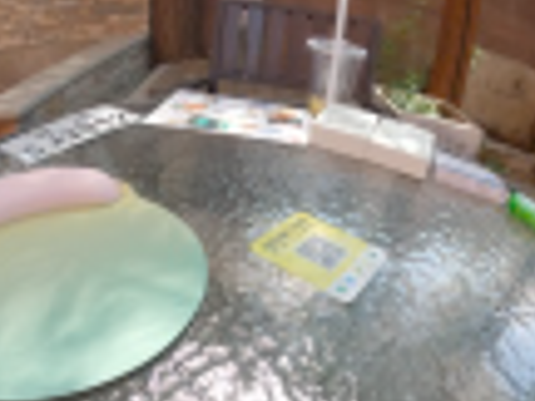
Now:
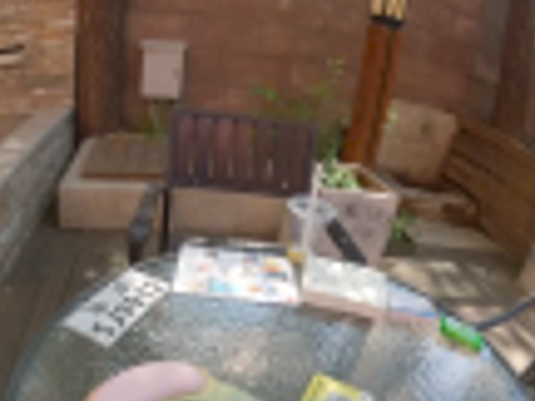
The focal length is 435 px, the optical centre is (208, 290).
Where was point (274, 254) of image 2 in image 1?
[293, 106]
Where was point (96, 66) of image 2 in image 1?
out of view
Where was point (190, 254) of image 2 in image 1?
[183, 97]
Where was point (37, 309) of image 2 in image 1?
hidden
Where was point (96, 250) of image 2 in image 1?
hidden
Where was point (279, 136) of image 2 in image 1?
hidden
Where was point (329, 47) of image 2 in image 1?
out of view
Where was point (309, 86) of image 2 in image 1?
[397, 27]
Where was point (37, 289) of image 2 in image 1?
hidden
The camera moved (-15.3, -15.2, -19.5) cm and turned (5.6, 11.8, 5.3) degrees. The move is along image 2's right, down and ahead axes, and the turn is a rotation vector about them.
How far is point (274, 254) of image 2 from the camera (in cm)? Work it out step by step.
Match in image 1: (293, 106)
Lens distortion: too large to triangulate
Estimated depth: about 83.6 cm
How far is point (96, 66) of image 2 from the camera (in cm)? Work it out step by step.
Match in image 1: out of view, so can't triangulate
Estimated depth: about 276.0 cm
